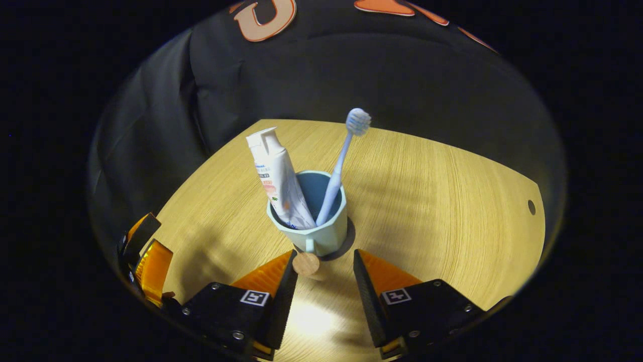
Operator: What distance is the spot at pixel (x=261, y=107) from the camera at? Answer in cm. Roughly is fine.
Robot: 55 cm.
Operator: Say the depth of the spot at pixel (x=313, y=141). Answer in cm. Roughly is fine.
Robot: Somewhere near 44 cm.
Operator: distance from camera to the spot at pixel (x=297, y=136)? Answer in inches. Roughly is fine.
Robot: About 19 in from the camera.
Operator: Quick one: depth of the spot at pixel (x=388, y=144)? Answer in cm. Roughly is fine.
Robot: About 38 cm from the camera.
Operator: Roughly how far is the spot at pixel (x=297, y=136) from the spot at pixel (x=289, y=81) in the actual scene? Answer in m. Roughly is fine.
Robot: About 0.22 m.
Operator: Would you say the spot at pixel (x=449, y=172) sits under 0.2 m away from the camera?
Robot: No.
